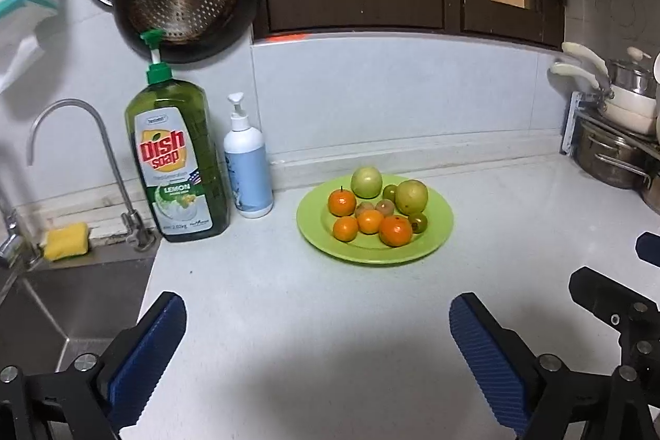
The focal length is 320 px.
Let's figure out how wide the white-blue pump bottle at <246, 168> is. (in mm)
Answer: 58
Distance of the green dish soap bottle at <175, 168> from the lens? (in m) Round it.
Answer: 0.38
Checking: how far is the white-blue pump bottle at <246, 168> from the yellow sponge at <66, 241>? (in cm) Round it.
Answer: 36
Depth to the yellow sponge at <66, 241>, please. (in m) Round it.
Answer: 0.44
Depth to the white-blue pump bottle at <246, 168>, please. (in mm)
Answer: 442
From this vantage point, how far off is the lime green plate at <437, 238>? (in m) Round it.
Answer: 0.39
